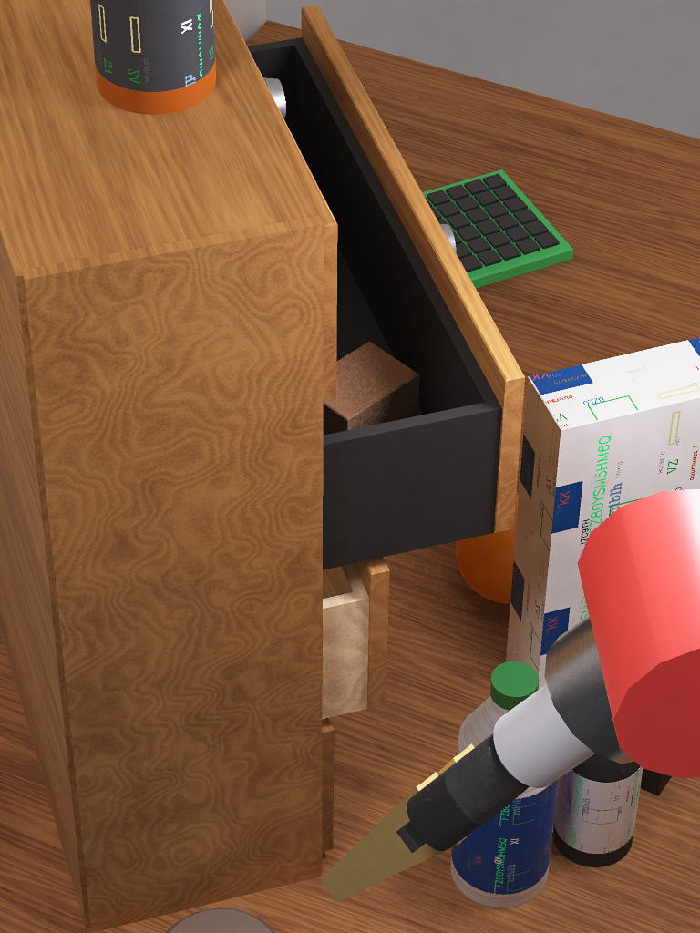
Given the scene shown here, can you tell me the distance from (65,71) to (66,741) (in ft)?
1.330

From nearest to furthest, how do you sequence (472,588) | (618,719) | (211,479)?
(618,719), (211,479), (472,588)

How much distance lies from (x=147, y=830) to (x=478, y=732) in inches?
8.69

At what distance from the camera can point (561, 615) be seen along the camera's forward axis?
5.566 feet

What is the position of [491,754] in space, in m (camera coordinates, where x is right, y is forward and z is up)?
(0.075, 1.295, -0.152)

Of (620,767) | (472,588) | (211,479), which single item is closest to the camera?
(211,479)

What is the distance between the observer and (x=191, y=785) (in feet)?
5.084

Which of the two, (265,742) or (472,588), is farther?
(472,588)

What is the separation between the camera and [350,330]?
5.363ft

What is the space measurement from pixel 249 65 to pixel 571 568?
44.9 cm

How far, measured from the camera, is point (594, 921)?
1630mm

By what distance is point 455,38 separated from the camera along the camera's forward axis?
4.029 meters

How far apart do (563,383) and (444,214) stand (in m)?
0.588

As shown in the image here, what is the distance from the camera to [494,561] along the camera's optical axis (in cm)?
179.3

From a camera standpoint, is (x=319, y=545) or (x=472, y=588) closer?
(x=319, y=545)

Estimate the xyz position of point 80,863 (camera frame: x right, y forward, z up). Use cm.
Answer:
(-17.3, 157.4, -25.5)

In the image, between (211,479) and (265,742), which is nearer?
(211,479)

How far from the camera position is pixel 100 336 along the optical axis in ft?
4.209

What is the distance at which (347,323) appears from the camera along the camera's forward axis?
1.640 meters

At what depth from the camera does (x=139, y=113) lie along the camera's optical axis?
1351 mm

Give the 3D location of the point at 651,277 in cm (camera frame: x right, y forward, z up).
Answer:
(26.2, 213.1, 16.4)

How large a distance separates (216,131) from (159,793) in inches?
17.42

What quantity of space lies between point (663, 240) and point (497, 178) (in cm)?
16.1
